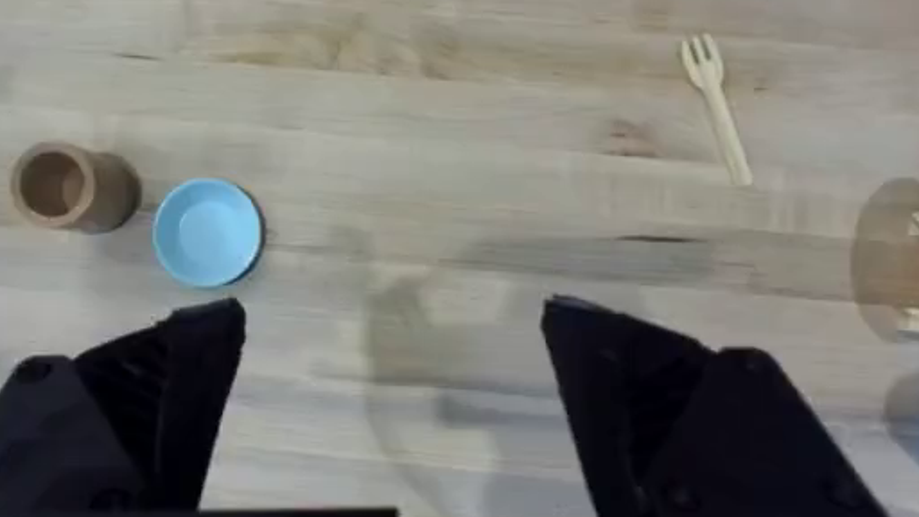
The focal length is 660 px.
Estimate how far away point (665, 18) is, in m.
0.478
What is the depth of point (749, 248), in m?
0.472
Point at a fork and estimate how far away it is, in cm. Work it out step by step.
Position in the image: (700, 56)
Edge pixels: (693, 38), (751, 179)
Apparent span = sqrt((751 - 693)**2 + (179 - 38)**2) = 152 px
Actual span ~ 11.0 cm
Depth = focal length * actual span / apparent span = 660 * 11.0 / 152 = 47.8 cm
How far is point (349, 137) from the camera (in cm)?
48.4
